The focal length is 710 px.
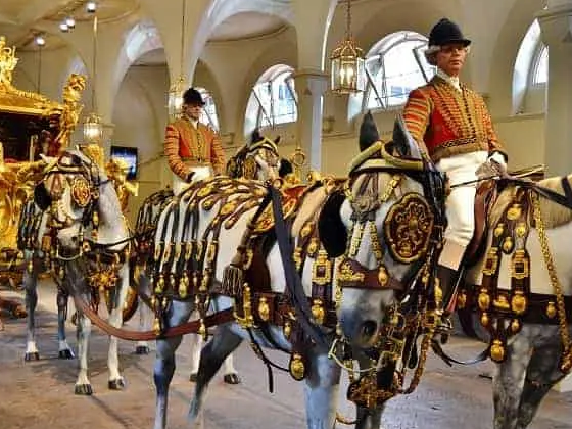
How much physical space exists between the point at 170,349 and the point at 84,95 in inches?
718

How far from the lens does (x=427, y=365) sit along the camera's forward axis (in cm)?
745

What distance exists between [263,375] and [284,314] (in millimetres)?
3872

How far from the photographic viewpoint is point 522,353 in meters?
3.42

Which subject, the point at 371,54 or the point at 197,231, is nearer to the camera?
the point at 197,231

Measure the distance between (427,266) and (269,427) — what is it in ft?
9.39

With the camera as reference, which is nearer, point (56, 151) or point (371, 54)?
point (56, 151)

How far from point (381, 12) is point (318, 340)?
40.3 feet

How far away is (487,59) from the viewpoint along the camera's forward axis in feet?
38.9

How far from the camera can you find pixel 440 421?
542 centimetres

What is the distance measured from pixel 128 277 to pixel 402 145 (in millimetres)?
3769

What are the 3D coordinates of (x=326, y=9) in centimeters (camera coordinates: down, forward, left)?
(-272, 938, -54)

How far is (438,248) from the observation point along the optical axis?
103 inches

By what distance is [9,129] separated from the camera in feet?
35.0

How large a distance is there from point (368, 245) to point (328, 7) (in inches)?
294

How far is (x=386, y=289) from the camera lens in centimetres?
249

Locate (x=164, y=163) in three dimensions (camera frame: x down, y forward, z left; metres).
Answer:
(-1.55, 21.66, 3.72)

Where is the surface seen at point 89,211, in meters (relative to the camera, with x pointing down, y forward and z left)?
(-0.02, 5.75, 1.60)

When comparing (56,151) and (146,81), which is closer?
(56,151)

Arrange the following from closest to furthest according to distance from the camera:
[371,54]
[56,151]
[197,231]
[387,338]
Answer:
[387,338], [197,231], [56,151], [371,54]

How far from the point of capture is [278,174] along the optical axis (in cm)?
499

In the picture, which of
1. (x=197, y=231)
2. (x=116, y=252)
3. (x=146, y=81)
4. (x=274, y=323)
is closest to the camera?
(x=274, y=323)

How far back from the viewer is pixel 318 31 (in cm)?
946
